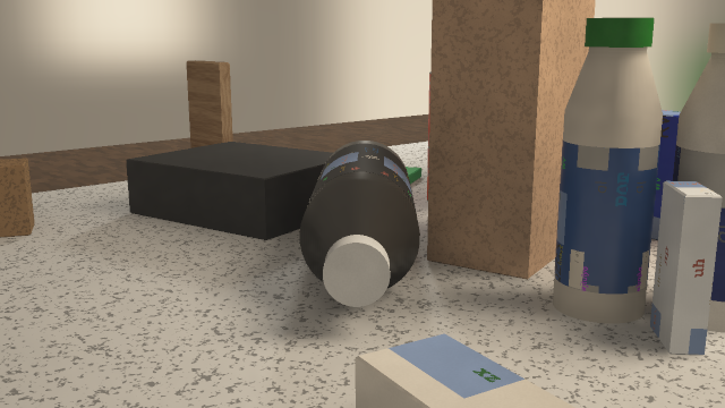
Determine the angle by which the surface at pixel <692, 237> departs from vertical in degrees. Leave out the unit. 0
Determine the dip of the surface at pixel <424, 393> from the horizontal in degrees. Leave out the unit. 0
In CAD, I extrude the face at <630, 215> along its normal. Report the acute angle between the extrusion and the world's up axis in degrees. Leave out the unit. 90
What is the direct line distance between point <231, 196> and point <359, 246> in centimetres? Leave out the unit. 20.3
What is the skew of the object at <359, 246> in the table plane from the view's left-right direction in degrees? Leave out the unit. 89
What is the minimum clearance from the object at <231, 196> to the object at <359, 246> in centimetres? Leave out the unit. 1.0
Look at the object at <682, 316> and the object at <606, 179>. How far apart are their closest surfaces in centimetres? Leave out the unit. 0.9
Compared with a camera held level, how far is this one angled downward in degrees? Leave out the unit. 13
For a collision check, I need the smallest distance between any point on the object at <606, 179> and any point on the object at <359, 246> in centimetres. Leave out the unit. 6.9
